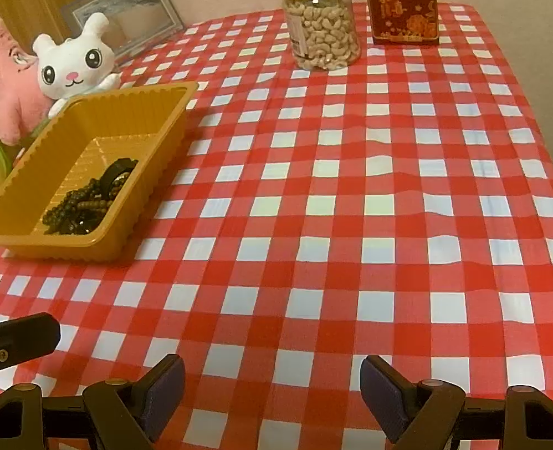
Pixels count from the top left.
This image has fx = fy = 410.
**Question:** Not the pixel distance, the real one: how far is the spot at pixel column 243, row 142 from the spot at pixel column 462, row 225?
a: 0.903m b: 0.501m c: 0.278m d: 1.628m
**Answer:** c

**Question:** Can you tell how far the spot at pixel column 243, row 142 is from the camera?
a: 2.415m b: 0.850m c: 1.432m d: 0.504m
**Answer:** d

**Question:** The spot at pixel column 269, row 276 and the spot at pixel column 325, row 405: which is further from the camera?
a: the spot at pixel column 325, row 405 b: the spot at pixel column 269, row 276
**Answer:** b

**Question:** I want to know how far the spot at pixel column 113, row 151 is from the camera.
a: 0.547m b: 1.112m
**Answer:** a

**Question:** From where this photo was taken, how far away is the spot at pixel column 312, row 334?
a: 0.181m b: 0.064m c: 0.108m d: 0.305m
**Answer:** d

